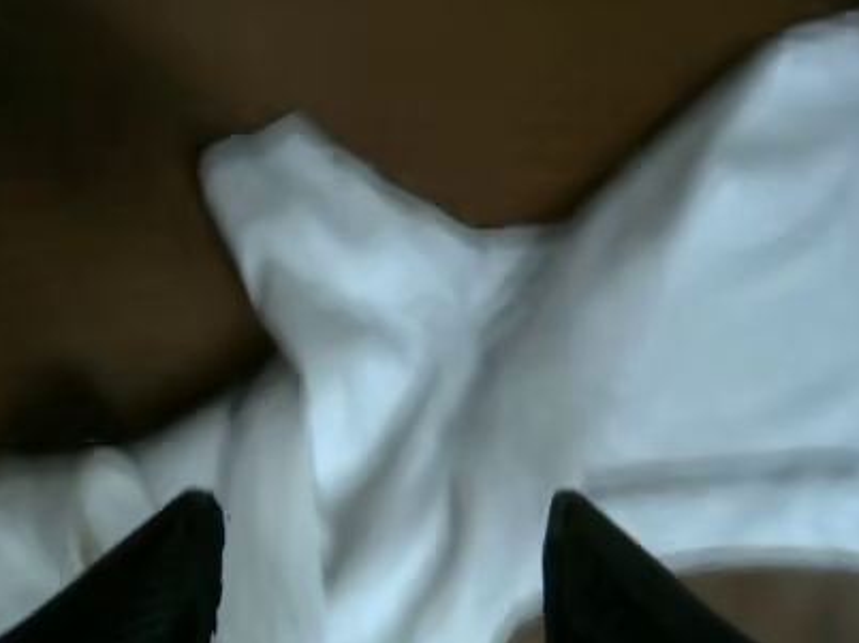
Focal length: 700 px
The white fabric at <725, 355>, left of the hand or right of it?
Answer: right
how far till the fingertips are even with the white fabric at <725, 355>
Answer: 0.229 m
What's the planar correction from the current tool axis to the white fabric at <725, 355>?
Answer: right 0.179 m; down 0.117 m
